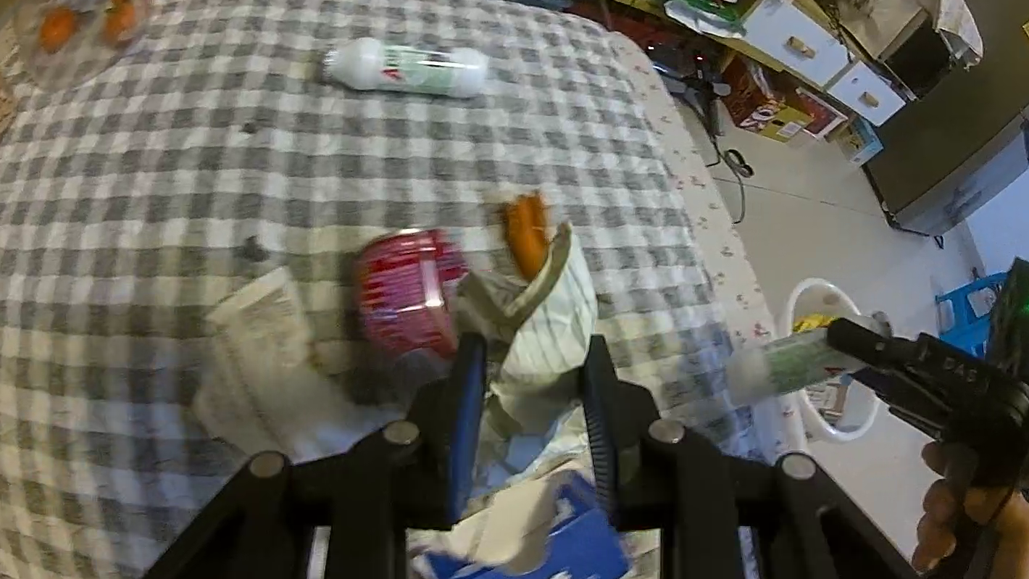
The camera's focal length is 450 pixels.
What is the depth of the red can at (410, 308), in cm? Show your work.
Physical size ≈ 5.7 cm
Edges: (410, 230), (410, 352)
Size in the image = 352 - 230 = 122 px
Distance = focal length * physical size / size in the image = 450 * 5.7 / 122 = 21.0 cm
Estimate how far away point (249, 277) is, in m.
0.20
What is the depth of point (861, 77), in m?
1.08
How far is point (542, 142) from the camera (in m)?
0.34
